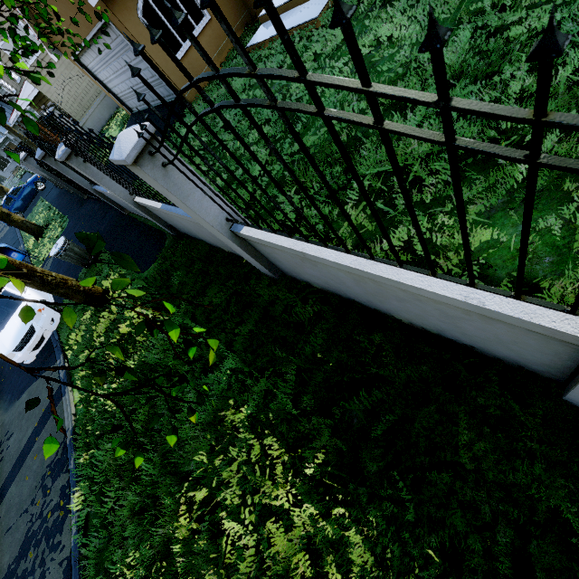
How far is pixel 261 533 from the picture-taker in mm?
2900

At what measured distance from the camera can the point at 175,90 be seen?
1.52m

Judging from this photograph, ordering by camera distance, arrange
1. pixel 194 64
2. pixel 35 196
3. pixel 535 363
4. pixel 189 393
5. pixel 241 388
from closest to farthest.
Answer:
pixel 535 363, pixel 241 388, pixel 189 393, pixel 194 64, pixel 35 196

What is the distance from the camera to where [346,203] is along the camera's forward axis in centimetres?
450

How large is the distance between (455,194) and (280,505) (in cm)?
325

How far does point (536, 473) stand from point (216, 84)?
11.1 meters

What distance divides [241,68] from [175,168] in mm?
2058

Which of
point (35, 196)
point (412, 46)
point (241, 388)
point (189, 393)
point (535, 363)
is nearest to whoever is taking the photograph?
point (535, 363)

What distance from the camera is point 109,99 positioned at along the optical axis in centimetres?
1803

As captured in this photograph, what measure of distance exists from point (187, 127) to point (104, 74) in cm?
1395

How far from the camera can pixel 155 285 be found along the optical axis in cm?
632

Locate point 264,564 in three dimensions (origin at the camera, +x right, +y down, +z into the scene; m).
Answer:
(-0.25, 2.82, 2.96)

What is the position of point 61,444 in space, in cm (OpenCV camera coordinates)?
(-463, 316, 589)

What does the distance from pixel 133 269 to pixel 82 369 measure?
6810 millimetres

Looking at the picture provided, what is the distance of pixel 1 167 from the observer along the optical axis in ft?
136

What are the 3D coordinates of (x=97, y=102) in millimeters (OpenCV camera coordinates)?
(-11746, -11414, 17688)

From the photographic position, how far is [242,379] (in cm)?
390

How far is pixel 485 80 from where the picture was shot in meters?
3.92

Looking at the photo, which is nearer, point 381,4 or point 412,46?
point 412,46

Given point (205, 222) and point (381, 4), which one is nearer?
point (205, 222)

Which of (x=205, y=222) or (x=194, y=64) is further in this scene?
(x=194, y=64)

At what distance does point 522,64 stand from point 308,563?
232 inches

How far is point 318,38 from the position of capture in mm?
6609
